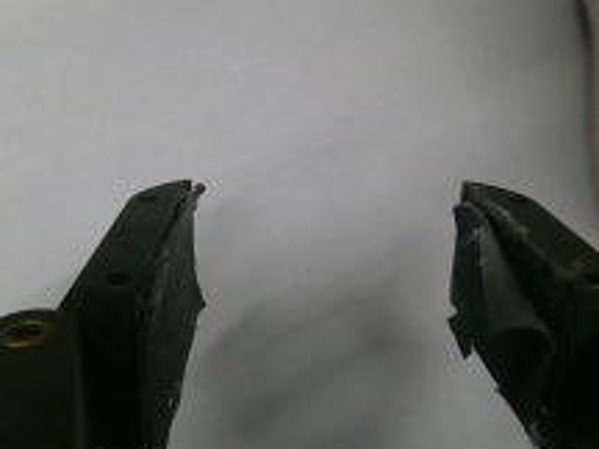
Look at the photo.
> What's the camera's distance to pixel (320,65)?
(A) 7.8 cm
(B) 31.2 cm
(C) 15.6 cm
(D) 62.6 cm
(C) 15.6 cm
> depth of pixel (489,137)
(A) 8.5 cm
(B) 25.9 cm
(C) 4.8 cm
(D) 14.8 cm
(D) 14.8 cm
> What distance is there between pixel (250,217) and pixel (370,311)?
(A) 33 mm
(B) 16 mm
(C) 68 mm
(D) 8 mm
(A) 33 mm
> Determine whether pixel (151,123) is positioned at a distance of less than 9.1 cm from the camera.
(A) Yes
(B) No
(B) No
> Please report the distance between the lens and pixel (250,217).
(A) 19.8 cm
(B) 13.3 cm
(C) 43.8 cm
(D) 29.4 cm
(B) 13.3 cm
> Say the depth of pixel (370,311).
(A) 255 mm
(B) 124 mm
(B) 124 mm
